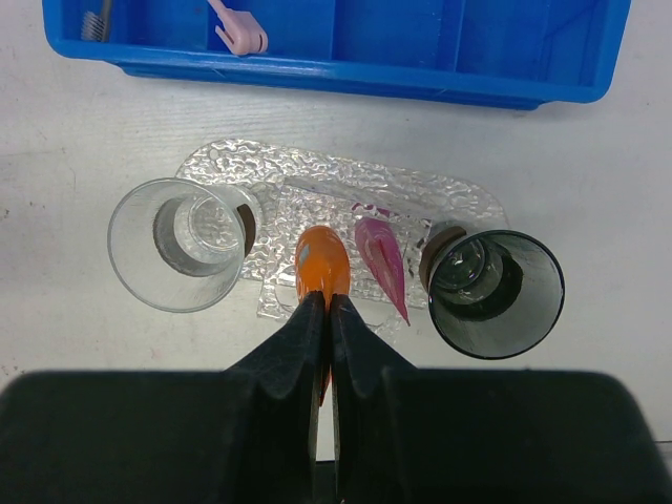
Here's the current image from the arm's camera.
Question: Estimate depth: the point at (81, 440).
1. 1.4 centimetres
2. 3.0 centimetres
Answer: 2. 3.0 centimetres

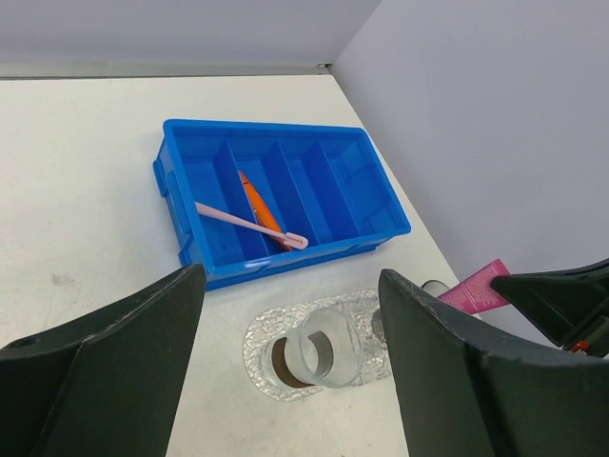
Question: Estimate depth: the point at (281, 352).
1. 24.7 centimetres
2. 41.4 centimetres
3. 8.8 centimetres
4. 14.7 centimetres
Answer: 2. 41.4 centimetres

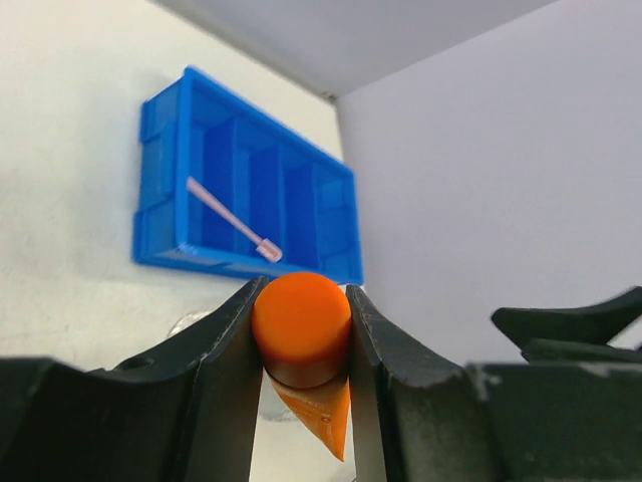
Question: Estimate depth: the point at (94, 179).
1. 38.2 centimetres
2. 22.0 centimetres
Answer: 1. 38.2 centimetres

